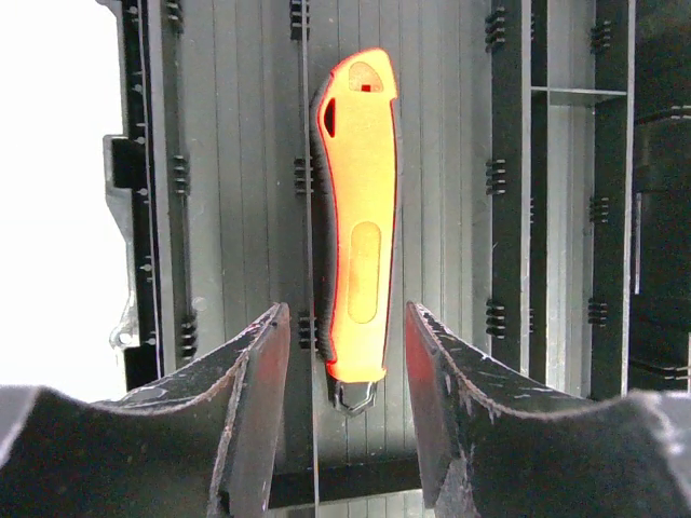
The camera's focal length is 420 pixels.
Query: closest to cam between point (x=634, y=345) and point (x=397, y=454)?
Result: point (x=397, y=454)
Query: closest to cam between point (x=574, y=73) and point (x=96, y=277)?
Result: point (x=96, y=277)
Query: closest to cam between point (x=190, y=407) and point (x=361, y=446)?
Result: point (x=190, y=407)
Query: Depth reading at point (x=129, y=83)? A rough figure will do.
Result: 0.23 meters
